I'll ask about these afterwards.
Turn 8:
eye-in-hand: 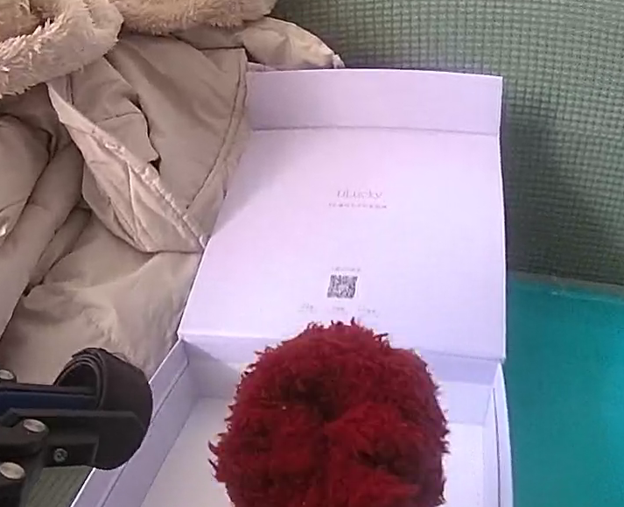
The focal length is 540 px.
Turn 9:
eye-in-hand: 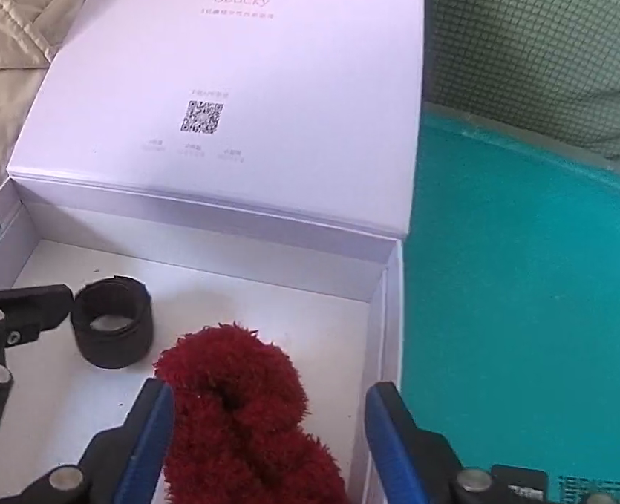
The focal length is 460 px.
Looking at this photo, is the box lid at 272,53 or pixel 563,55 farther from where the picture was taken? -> pixel 563,55
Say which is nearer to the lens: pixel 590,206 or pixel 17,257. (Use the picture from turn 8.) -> pixel 17,257
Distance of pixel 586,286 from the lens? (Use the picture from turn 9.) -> ~11.3 inches
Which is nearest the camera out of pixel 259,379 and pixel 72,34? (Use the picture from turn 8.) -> pixel 259,379
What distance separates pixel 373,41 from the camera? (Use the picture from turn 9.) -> ~9.6 inches
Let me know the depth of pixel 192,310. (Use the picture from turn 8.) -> ~15.0 inches
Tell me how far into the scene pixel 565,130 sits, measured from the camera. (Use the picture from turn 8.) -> ~19.4 inches
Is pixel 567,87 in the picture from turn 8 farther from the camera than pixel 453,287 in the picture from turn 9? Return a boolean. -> true
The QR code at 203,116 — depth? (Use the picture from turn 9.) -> ~8.9 inches
